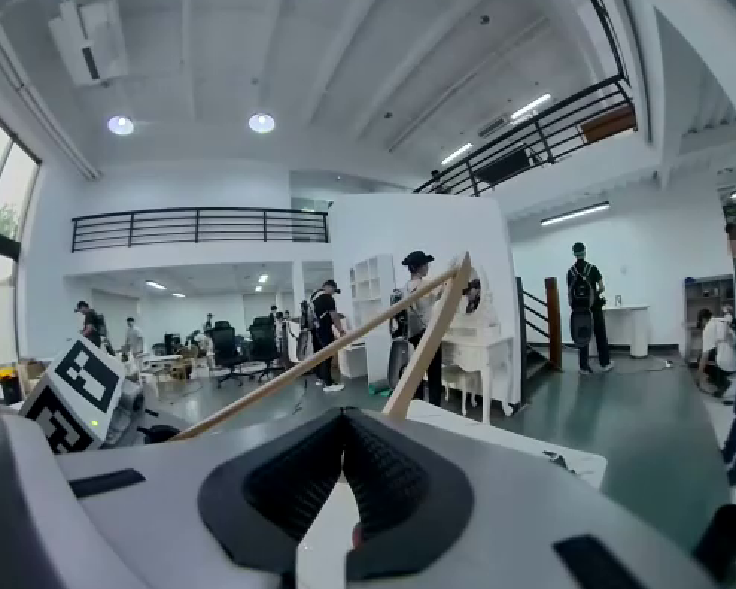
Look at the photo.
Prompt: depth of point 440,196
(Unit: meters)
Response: 2.45 m

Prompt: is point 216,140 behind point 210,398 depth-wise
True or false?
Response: True

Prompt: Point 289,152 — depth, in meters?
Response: 4.54 m

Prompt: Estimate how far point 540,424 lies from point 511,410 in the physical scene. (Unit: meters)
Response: 0.30 m

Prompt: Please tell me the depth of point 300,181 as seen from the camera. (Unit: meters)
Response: 5.24 m

